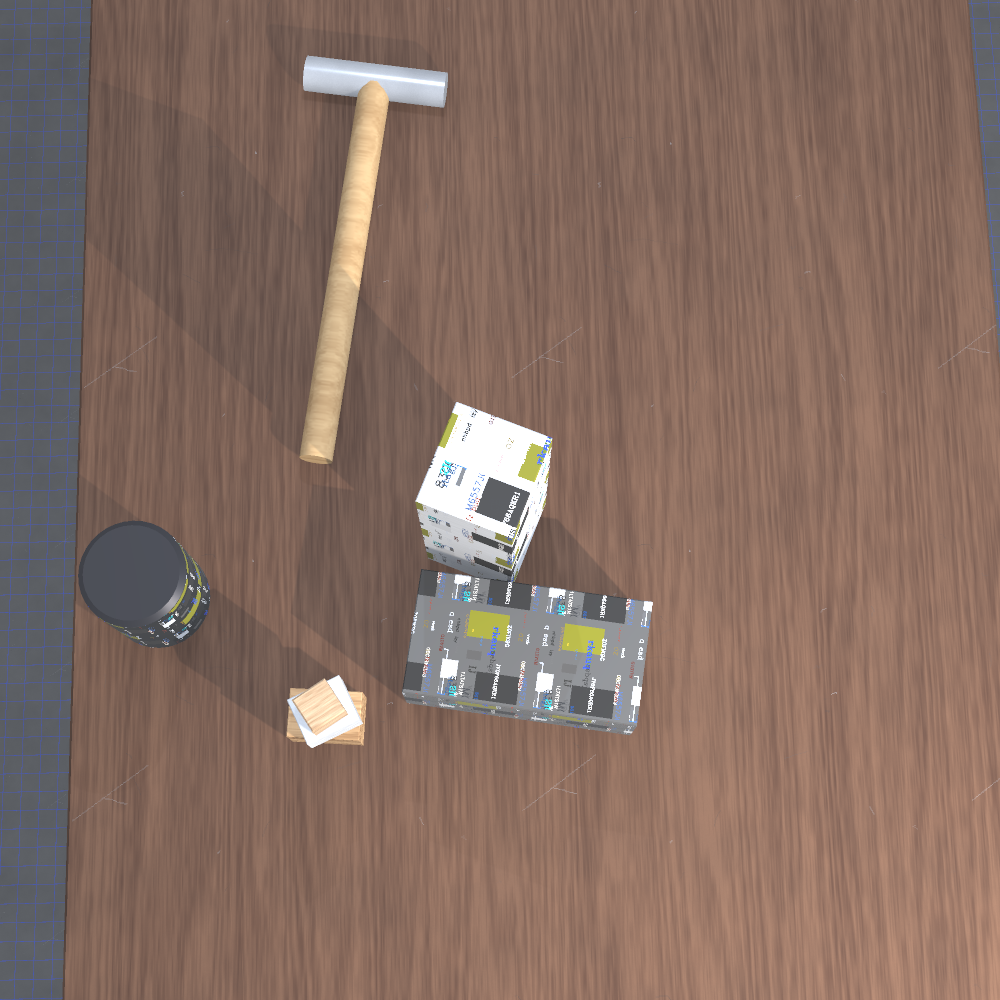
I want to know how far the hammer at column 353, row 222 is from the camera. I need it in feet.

4.5 ft or so.

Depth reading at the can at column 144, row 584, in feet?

Looks like 4.0 ft.

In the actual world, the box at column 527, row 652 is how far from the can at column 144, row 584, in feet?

I get 0.9 ft.

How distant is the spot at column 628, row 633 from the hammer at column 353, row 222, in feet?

~1.3 ft

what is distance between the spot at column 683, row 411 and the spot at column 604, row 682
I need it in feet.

The distance is about 0.8 ft.

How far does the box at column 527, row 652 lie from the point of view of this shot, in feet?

The box at column 527, row 652 sits about 4.1 ft away.

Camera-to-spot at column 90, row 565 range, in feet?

About 4.0 ft from the camera.

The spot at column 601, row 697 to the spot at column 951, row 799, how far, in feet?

~0.9 ft

